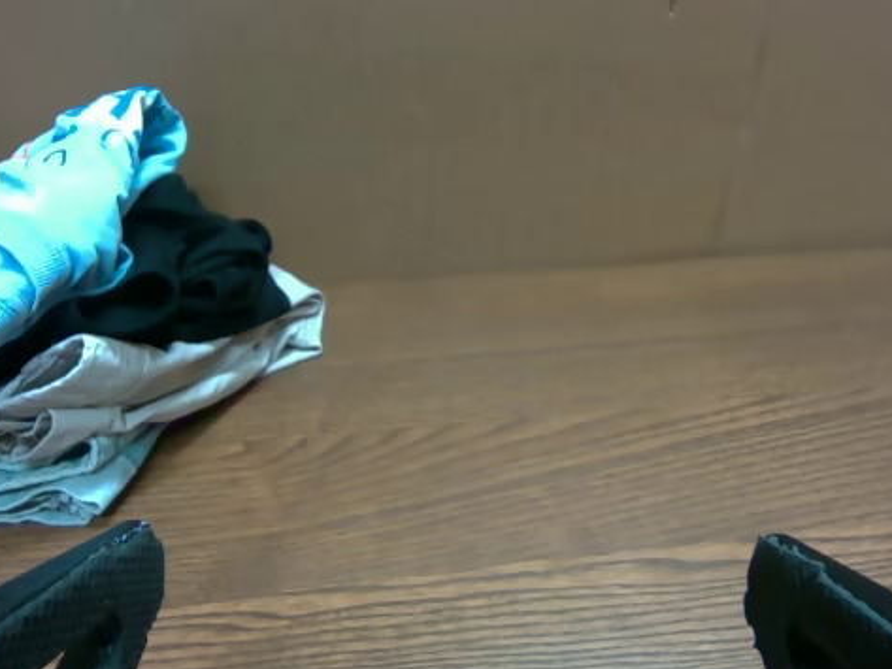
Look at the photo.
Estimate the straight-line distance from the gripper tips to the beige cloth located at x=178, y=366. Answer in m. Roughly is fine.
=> 0.30 m
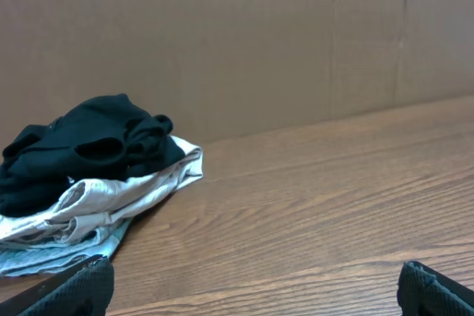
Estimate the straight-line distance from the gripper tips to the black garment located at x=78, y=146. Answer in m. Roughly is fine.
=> 0.30 m
